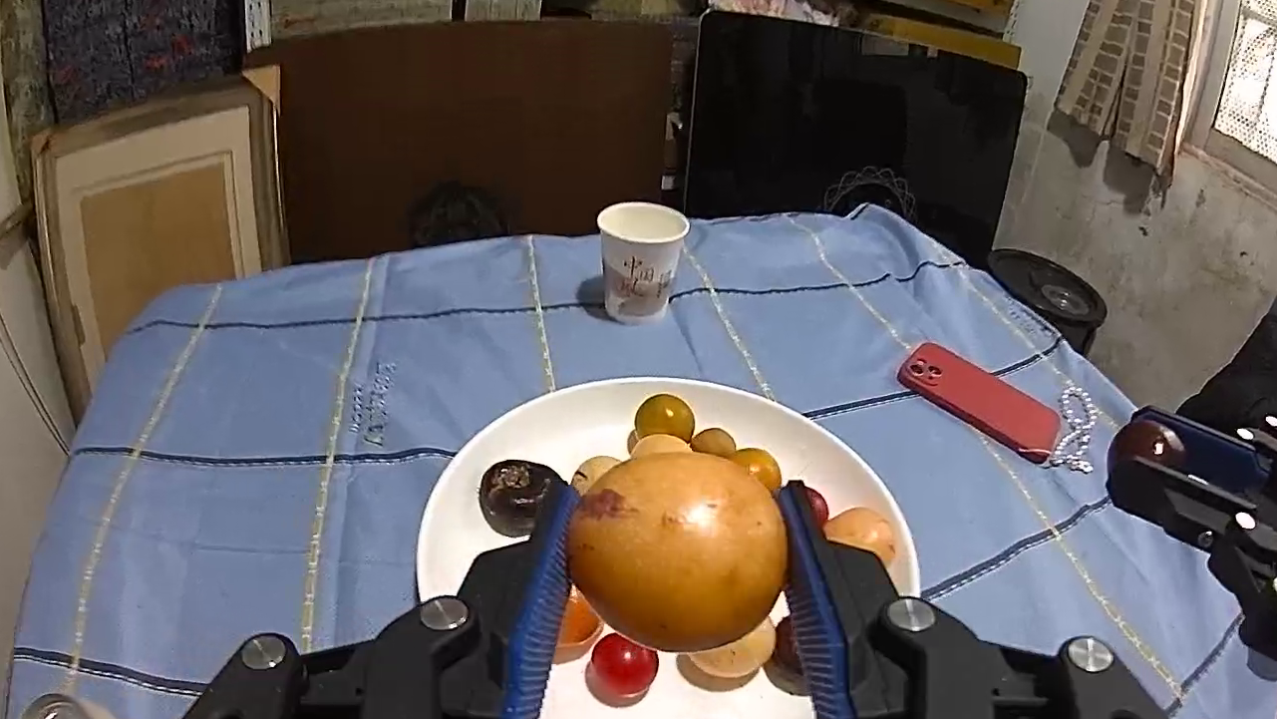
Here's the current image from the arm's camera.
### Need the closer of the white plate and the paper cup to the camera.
the white plate

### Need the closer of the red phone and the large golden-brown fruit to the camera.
the large golden-brown fruit

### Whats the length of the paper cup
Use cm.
9.9 centimetres

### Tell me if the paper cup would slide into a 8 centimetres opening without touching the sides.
yes

